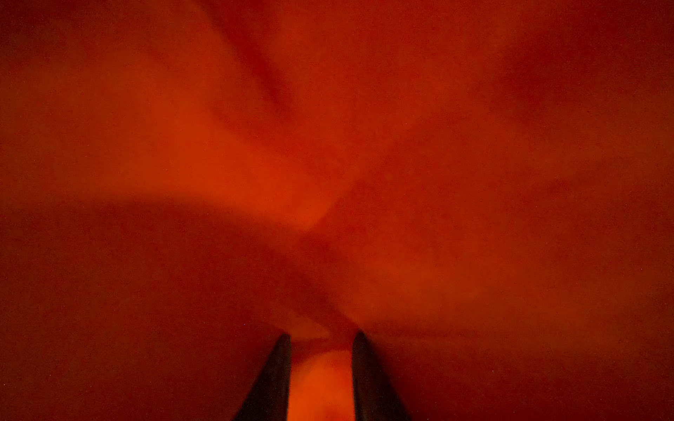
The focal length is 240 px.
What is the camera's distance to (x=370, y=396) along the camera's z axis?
6.6 cm

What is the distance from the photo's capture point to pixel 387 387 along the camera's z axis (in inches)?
2.61

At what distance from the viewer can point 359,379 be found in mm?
75

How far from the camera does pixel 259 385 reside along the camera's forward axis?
0.066m

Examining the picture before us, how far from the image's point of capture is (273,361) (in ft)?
0.246

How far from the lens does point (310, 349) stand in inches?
3.79
